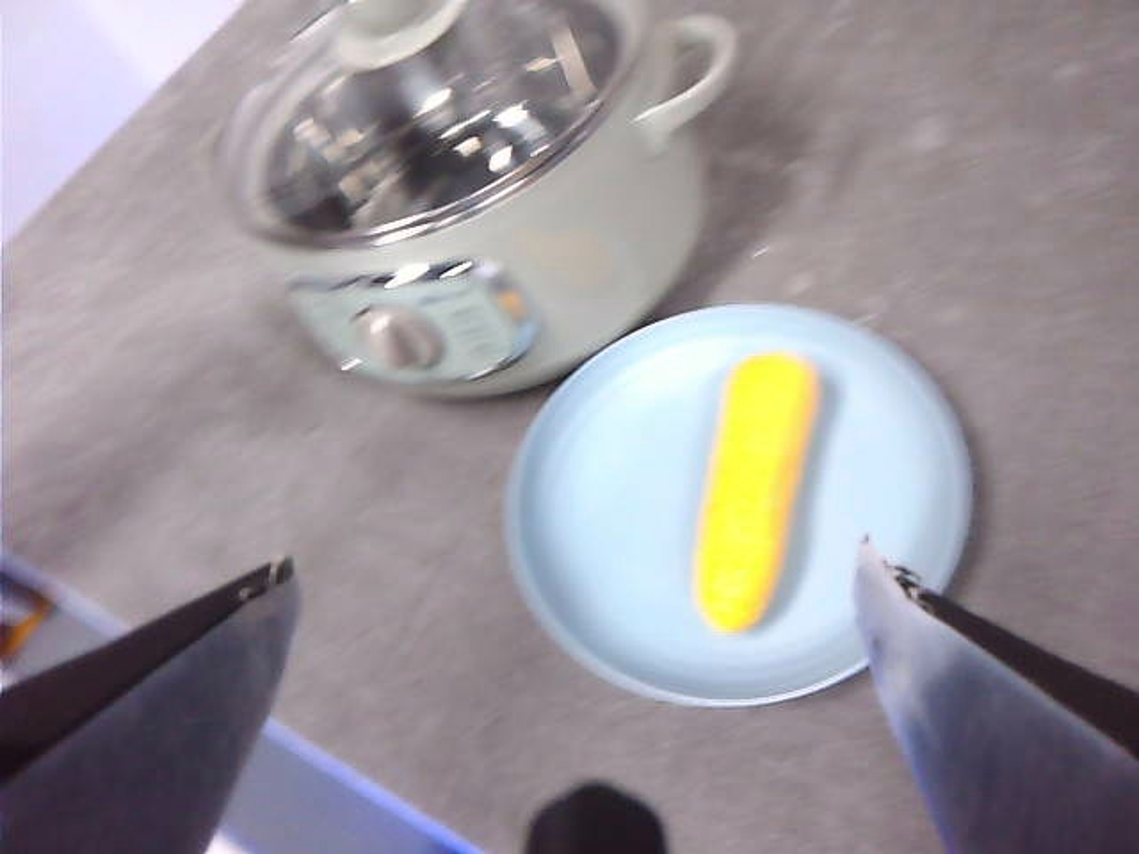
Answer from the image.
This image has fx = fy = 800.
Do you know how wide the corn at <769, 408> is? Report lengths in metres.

0.038 metres

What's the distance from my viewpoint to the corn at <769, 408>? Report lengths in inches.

13.8 inches

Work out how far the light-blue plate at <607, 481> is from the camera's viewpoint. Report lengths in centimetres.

40.0 centimetres

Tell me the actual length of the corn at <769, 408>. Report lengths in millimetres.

127 millimetres

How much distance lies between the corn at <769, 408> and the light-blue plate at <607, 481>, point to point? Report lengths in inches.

3.6 inches

